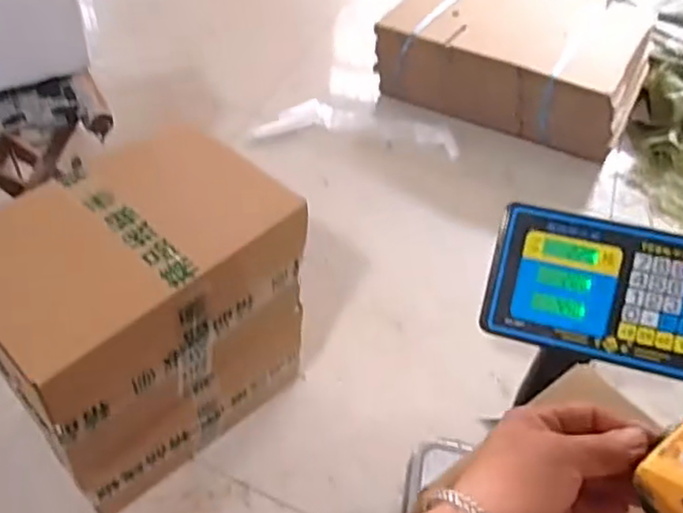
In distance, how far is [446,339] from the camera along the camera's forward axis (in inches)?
41.57

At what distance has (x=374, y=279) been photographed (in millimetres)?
1134

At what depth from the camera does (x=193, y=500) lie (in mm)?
840

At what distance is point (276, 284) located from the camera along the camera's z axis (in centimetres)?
74.2

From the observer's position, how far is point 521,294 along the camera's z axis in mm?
718

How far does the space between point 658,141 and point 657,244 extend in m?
0.872

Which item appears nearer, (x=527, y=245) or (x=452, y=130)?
(x=527, y=245)

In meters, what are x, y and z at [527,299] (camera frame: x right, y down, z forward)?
(0.200, 0.047, 0.718)

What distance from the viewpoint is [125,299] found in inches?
30.56

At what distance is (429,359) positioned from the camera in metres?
1.027

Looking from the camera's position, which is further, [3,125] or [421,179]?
[421,179]

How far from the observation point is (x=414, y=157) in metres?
1.403

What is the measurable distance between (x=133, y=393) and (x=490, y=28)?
1.144 meters

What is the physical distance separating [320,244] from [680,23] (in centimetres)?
124.1

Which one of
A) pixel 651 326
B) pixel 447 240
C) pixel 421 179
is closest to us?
pixel 651 326

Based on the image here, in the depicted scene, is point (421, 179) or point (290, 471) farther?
point (421, 179)

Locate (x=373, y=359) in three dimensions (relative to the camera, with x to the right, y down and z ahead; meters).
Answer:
(0.046, 0.162, 1.004)

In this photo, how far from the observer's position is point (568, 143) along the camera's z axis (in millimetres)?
1360

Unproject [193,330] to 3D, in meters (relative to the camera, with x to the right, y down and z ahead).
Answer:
(-0.161, 0.080, 0.654)

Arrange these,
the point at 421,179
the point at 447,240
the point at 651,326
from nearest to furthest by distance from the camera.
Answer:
the point at 651,326, the point at 447,240, the point at 421,179

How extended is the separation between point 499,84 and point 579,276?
75.9cm

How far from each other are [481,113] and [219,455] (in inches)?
37.10

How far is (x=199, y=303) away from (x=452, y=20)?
106.2 centimetres
